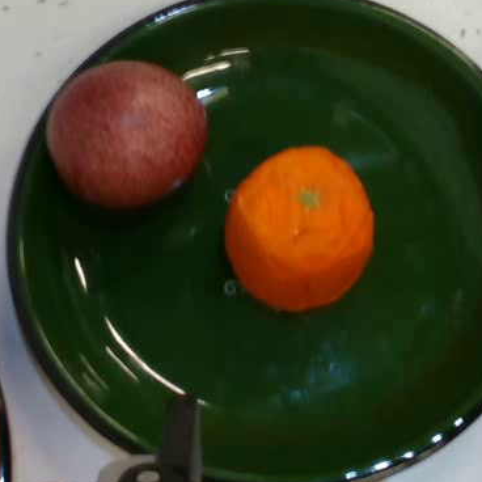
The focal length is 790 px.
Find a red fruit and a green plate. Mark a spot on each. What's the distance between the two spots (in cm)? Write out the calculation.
Red fruit: pixel (126, 132), depth ≈ 31.7 cm
Green plate: pixel (436, 119), depth ≈ 37.3 cm
Gap in the image plane ≈ 13.9 cm
Depth gap = 37.3 − 31.7 = 5.6 cm
Total distance = √(gap in the image plane² + depth gap²) = √(13.9² + 5.6²) = 15.0 cm
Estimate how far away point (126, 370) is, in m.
0.342
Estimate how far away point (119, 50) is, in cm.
36.5
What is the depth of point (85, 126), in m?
0.319
